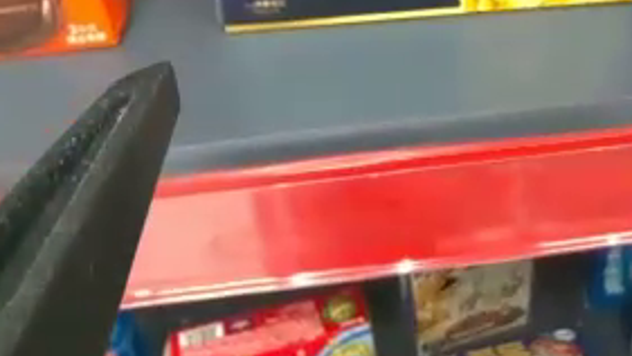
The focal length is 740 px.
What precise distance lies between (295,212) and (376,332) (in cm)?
36.1

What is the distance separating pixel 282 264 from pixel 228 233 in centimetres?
2.0

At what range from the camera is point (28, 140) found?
254mm

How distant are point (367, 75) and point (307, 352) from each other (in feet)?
0.965

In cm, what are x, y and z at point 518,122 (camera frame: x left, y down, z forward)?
(-6.8, -1.8, 24.1)

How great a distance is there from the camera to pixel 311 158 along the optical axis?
24.3cm

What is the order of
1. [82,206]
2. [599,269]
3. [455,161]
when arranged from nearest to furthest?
[82,206] → [455,161] → [599,269]

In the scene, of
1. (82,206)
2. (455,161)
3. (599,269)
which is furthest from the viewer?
(599,269)

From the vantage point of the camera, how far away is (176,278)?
243 millimetres

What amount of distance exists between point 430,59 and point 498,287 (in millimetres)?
335

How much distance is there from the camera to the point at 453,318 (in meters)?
0.566

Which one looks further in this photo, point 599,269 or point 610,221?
point 599,269

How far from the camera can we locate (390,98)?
0.251 m

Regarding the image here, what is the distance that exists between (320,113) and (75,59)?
9.9 cm

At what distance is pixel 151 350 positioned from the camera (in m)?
0.534

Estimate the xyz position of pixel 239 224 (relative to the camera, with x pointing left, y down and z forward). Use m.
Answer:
(0.023, 0.014, 0.238)

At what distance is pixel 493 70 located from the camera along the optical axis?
256 millimetres

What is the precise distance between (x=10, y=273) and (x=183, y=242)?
151 mm

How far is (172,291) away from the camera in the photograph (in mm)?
245

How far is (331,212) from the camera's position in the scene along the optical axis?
0.237 m

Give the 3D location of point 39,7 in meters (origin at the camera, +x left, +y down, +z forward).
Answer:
(0.096, -0.060, 0.273)

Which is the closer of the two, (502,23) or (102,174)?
(102,174)

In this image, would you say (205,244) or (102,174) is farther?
(205,244)
